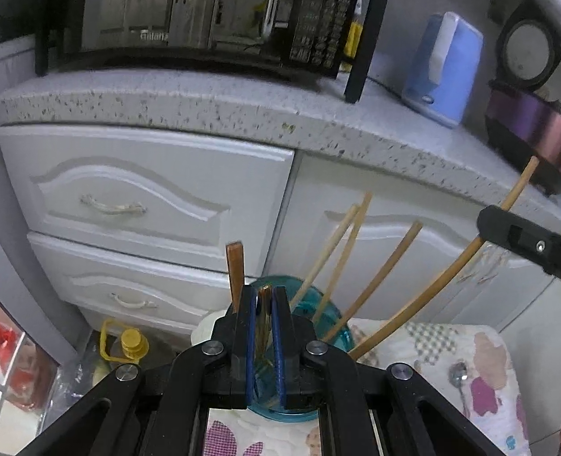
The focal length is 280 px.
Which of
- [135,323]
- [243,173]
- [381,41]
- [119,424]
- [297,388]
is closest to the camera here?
[119,424]

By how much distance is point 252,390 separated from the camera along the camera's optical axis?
0.230ft

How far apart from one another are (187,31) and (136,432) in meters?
0.400

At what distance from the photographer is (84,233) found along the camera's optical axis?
36.4 cm

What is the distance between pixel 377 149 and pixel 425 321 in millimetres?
502

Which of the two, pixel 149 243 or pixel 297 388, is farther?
pixel 149 243

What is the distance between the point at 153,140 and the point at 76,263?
0.999 ft

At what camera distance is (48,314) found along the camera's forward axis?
1.555 feet

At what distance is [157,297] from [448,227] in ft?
1.657

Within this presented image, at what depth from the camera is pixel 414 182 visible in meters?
0.331

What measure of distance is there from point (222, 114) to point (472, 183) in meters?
0.330

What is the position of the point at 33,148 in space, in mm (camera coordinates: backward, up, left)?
(-258, 114, 343)

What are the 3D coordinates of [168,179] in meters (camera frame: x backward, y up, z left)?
(-0.307, 0.058, 0.133)

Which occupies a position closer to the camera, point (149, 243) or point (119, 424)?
point (119, 424)

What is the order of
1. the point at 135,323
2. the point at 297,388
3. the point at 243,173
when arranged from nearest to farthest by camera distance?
the point at 297,388 → the point at 243,173 → the point at 135,323

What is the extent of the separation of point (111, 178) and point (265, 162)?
0.654 feet

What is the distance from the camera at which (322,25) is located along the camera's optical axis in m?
0.281

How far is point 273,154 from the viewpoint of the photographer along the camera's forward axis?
0.954ft

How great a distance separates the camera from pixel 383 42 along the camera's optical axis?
22.21 inches

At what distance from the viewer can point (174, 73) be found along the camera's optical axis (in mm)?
309

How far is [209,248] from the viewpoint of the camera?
38.5cm

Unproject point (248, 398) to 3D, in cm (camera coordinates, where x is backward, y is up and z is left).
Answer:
(-6.7, -4.8, 0.8)

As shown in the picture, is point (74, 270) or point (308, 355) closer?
point (308, 355)
